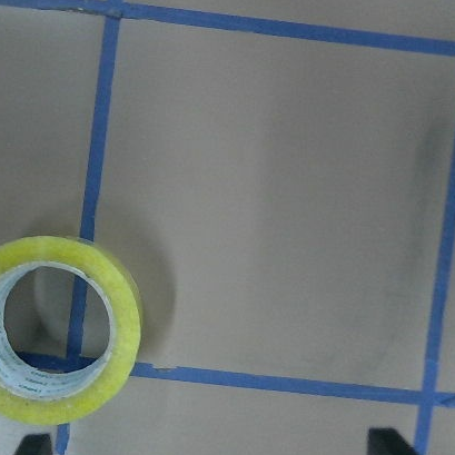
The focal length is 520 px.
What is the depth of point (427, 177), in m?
0.345
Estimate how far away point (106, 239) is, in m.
0.345
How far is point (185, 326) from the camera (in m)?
0.348
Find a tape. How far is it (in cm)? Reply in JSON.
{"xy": [30, 395], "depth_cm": 30.4}
